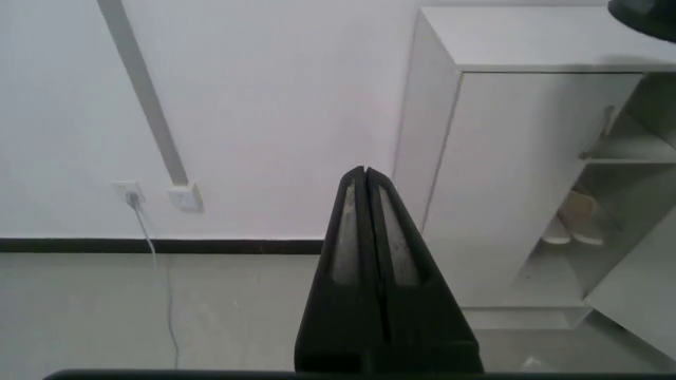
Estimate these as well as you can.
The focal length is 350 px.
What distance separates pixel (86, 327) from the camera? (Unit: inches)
38.9 inches
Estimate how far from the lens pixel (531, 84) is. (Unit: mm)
445 millimeters
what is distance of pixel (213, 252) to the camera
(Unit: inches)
45.0 inches
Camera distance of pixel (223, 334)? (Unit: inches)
38.4 inches
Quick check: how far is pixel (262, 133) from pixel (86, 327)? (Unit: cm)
77.4 centimeters
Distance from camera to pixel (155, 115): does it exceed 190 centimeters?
no
